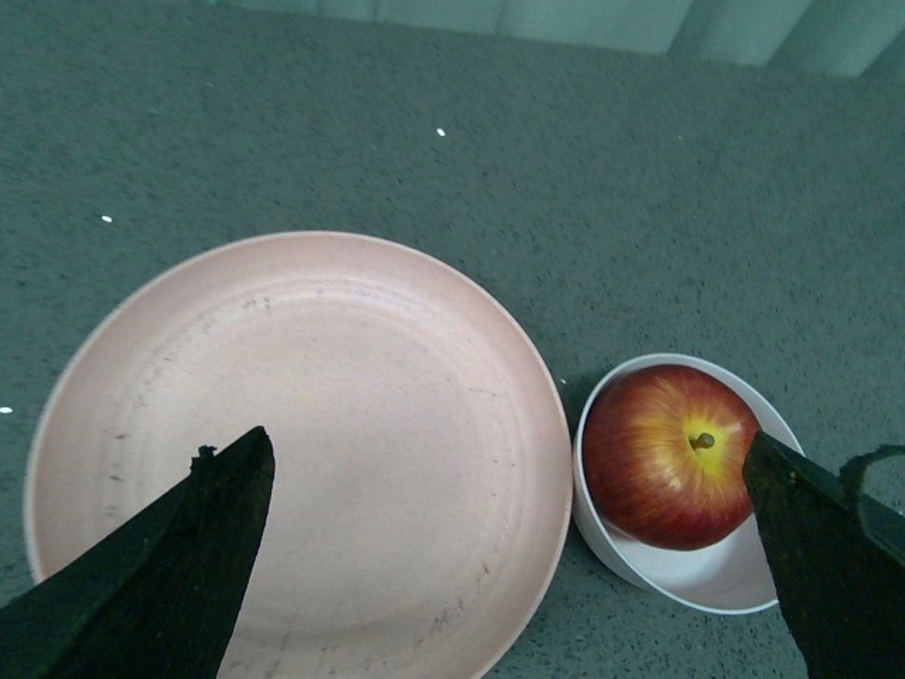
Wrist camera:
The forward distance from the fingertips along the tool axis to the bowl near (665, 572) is ninety-eight millimetres.
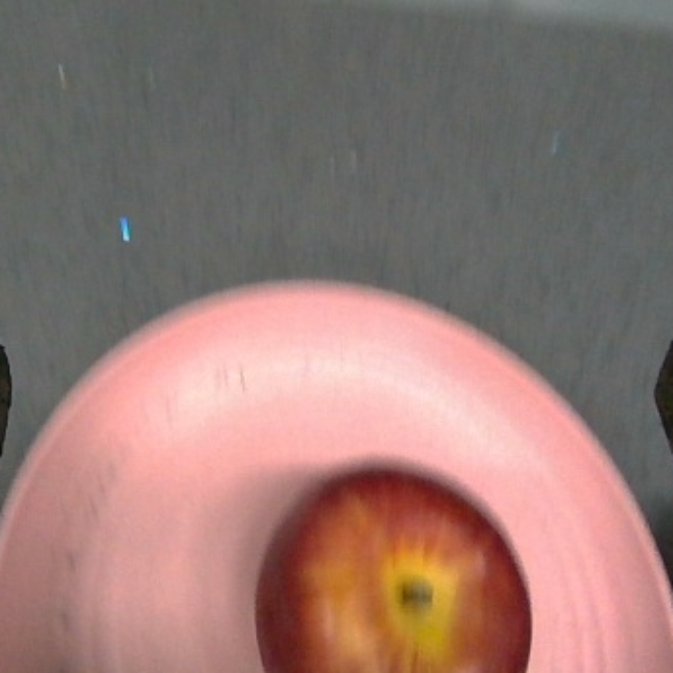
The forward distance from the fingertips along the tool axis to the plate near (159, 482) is one hundred twenty-three millimetres.
